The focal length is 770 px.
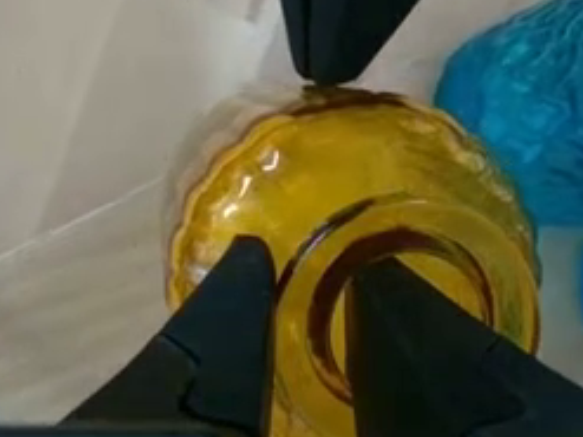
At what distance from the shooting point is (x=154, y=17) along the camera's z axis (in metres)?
0.255

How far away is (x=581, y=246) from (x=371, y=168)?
0.508 ft

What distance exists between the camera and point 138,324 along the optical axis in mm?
208

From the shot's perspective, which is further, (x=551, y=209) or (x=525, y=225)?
(x=551, y=209)

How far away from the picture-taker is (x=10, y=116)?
24.2 centimetres

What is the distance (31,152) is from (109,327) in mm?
72

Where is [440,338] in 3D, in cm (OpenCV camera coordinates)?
(1.4, 1.2, 7.7)

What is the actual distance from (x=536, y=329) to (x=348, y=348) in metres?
0.036

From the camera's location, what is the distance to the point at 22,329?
200 mm

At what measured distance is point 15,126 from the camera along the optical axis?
24.2 centimetres

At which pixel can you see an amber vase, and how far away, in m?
(357,244), 0.105 m

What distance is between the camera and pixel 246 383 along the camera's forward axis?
67mm

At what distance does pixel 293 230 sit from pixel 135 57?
0.538 ft

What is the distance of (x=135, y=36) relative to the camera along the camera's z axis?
25.3 centimetres

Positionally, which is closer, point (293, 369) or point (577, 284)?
point (293, 369)

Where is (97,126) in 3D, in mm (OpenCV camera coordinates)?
(-64, -31, 249)

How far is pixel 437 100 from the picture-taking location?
0.248 metres

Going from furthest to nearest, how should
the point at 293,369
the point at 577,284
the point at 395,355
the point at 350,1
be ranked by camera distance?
1. the point at 577,284
2. the point at 350,1
3. the point at 293,369
4. the point at 395,355
